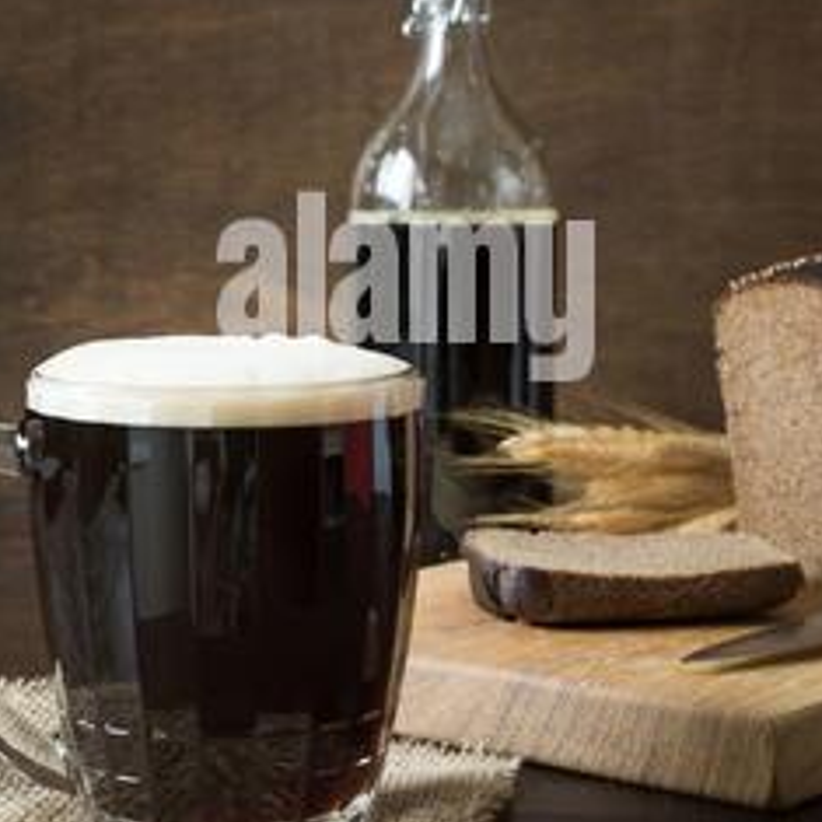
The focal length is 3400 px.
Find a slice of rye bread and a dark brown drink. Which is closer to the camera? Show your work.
Slice of rye bread: at (624, 575), depth: about 119.0 cm
Dark brown drink: at (225, 613), depth: about 97.4 cm
Depths: 97.4 < 119.0
Closer: dark brown drink
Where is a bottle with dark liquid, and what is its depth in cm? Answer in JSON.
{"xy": [445, 204], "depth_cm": 142.6}
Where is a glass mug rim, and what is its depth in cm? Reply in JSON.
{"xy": [222, 393], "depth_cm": 97.1}
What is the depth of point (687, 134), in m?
1.630
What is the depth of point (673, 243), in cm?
163.8
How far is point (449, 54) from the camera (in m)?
1.450
